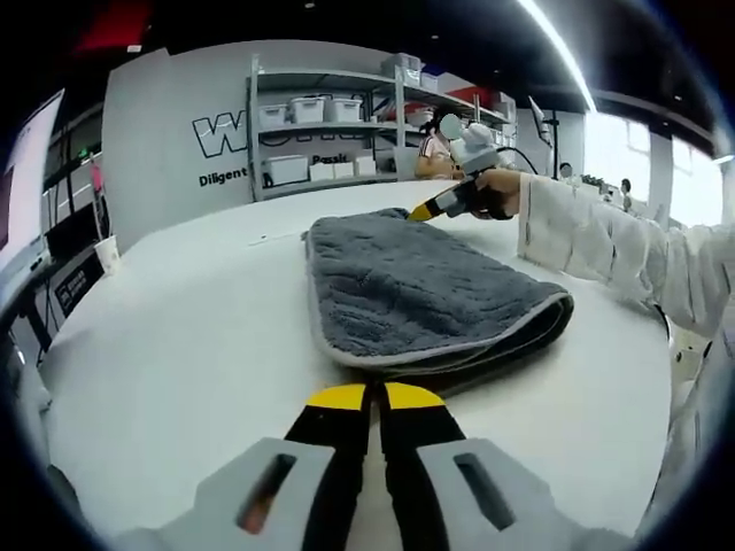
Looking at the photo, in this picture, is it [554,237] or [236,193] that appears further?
[236,193]

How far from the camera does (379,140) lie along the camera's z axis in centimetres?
283.4

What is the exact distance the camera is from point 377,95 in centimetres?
257.1

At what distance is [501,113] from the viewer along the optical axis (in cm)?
347.5

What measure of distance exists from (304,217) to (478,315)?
492 mm

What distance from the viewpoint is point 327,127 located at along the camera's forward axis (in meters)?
2.019

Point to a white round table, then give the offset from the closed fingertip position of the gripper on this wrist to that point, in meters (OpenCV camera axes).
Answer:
(172,333), offset (-0.195, 0.007, 0.051)

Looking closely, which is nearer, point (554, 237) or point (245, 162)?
point (554, 237)

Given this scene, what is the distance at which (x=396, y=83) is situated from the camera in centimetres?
202.2

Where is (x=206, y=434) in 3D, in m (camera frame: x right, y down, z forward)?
(-0.099, 0.094, 0.095)

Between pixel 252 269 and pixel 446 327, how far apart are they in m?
0.264

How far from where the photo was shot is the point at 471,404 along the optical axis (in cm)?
12.0

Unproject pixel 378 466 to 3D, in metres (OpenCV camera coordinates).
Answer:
(0.003, 0.093, 0.091)

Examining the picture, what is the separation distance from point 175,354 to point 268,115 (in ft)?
7.494

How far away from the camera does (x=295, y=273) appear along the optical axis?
0.282 meters

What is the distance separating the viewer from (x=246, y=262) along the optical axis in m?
0.325

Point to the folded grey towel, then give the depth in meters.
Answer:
(414, 292), 0.166 meters

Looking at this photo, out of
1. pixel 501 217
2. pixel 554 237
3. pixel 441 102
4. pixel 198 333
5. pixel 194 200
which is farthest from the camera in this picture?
pixel 441 102

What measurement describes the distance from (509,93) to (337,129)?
14.324 feet
